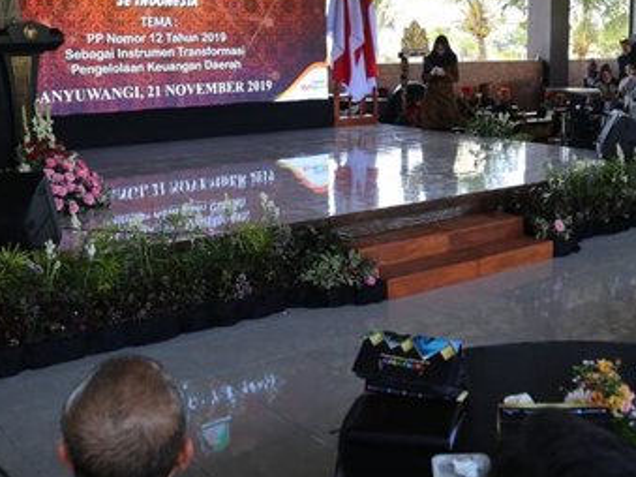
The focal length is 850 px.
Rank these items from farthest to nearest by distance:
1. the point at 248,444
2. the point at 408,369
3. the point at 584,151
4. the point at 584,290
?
the point at 584,151 > the point at 584,290 > the point at 248,444 > the point at 408,369

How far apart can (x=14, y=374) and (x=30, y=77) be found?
113 inches

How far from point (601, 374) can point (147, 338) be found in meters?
2.96

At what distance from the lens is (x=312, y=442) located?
3.33 metres

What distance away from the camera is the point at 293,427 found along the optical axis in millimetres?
3465

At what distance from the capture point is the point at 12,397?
3.89 metres

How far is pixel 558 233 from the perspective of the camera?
239 inches

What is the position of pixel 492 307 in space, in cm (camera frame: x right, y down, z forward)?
(103, 40, 495)

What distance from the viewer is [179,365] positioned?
4198 mm

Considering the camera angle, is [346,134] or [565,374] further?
[346,134]

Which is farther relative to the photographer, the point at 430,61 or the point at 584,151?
the point at 430,61

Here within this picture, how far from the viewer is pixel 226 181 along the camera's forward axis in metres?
7.33

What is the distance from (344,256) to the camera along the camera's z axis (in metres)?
5.09

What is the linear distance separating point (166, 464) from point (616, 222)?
5.84 metres

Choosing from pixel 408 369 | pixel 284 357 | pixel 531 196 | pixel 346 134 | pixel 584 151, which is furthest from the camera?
pixel 346 134

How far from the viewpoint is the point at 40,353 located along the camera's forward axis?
420 centimetres

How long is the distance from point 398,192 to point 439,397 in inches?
176

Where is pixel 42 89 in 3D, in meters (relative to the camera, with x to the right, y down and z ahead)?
(-2.87, -1.58, 9.19)

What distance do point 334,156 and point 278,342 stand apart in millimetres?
4387

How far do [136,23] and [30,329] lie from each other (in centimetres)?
614

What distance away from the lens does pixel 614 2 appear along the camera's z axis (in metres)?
20.6

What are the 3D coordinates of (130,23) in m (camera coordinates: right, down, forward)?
(-2.07, -2.39, 9.58)

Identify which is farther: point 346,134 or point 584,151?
point 346,134
